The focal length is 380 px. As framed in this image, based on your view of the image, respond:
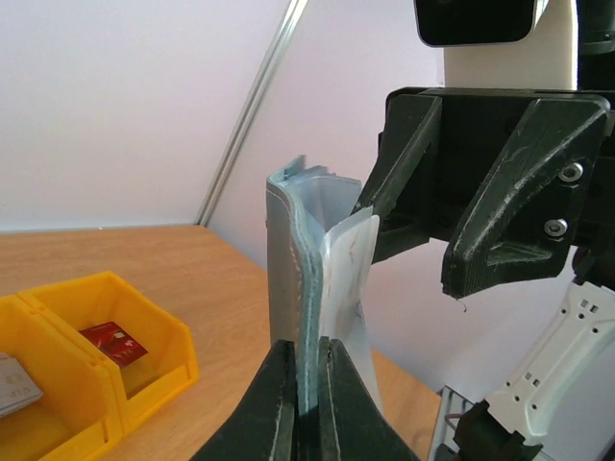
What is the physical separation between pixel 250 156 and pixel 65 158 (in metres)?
0.434

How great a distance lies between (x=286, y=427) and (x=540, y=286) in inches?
31.51

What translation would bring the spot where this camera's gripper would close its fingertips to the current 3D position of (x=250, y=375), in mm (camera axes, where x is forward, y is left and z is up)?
(460, 81, -185)

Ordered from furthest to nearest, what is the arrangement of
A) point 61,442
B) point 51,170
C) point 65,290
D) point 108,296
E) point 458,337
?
point 458,337 > point 51,170 > point 108,296 > point 65,290 > point 61,442

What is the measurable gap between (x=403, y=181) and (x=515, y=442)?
1.481 feet

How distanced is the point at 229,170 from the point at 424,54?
544 mm

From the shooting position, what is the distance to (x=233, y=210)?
100.7 centimetres

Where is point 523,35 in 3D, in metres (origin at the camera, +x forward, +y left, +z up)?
(0.132, -0.077, 0.068)

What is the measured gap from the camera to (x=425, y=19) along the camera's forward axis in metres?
0.148

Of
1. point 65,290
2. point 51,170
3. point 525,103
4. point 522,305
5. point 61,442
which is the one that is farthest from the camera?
point 522,305

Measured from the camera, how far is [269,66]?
933 mm

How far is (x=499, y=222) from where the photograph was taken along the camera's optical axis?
0.105m

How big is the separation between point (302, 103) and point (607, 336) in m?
0.743

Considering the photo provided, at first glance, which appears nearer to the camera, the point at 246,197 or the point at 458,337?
the point at 458,337

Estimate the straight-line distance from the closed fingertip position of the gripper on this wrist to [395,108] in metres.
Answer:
0.110

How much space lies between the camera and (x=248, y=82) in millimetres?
930

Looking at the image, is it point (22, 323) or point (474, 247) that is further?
point (22, 323)

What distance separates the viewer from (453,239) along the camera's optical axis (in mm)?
103

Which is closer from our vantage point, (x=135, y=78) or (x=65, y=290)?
(x=65, y=290)

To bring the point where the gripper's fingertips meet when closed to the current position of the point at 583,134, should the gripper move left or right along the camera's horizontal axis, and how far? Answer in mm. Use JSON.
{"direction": "right", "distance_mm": 86}

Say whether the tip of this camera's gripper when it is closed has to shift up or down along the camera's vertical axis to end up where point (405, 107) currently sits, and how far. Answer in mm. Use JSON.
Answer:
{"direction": "up", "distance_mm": 84}

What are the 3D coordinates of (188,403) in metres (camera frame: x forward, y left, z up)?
(0.457, 0.142, -0.216)

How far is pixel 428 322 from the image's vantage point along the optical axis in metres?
0.805

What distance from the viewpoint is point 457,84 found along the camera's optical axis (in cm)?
16.9

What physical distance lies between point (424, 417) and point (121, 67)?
2.677 feet

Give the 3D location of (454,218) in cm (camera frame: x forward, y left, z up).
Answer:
(17.1, -6.8, 0.4)

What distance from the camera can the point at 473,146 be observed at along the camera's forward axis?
155 mm
